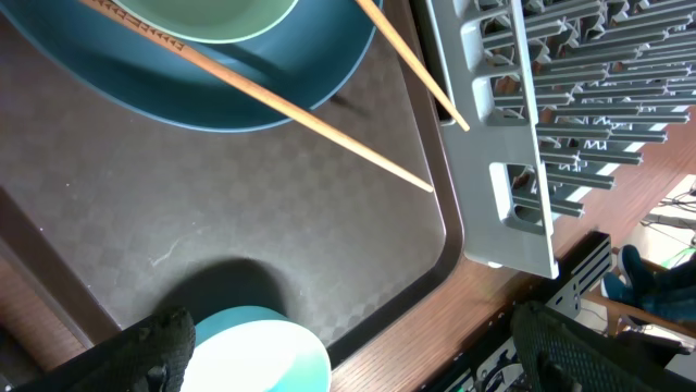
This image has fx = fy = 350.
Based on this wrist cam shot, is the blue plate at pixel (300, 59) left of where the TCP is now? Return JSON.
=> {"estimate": true}
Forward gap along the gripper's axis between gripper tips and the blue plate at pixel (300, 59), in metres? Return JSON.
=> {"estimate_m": 0.182}
